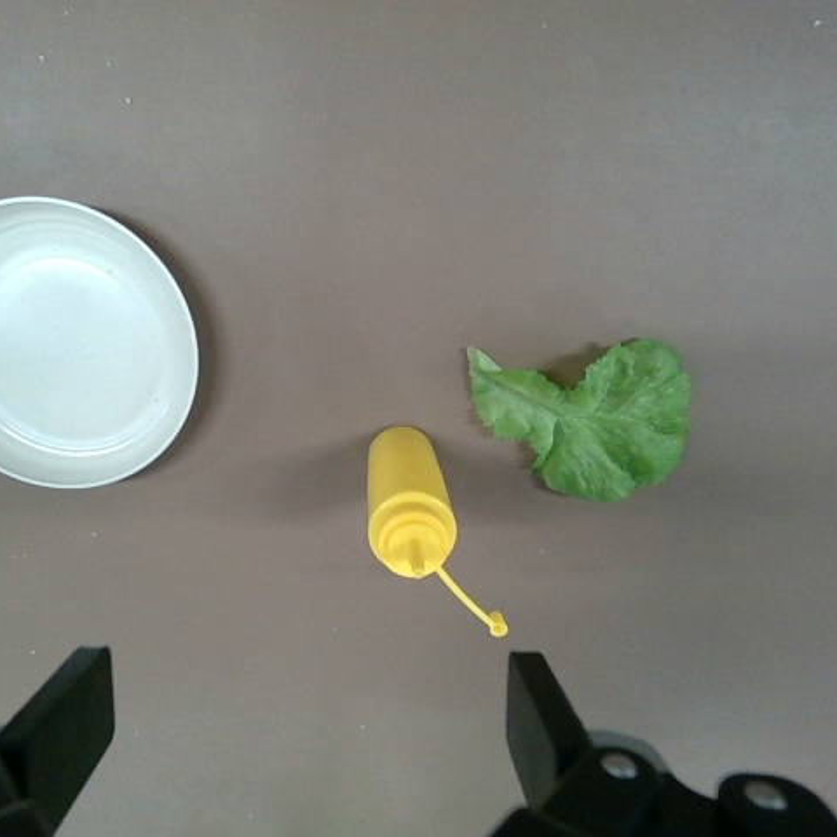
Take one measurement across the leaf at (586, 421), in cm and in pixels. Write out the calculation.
Actual size ≈ 14.1 cm
Opposite edges: (489, 427), (688, 415)
Size in the image = √((688 - 489)² + (427 - 415)²) = 199 px
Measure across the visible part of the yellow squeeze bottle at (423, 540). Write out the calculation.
Actual size ≈ 4.4 cm
Opposite edges: (380, 559), (455, 528)
Size in the image = √((455 - 380)² + (559 - 528)²) = 81 px
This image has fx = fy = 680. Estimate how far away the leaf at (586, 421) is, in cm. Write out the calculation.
Distance from the camera = focal length × actual size / size in the image = 680 × 14.1 / 199 = 48.2 cm
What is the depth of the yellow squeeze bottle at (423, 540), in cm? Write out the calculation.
Distance from the camera = focal length × actual size / size in the image = 680 × 4.4 / 81 = 36.9 cm
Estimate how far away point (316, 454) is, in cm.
49.4
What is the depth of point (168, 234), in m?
0.452
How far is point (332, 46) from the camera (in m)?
0.418
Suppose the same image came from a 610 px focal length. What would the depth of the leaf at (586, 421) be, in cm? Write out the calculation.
Distance from the camera = focal length × actual size / size in the image = 610 × 14.1 / 199 = 43.2 cm
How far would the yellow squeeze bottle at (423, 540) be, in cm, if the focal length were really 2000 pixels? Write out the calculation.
Distance from the camera = focal length × actual size / size in the image = 2000 × 4.4 / 81 = 108.6 cm
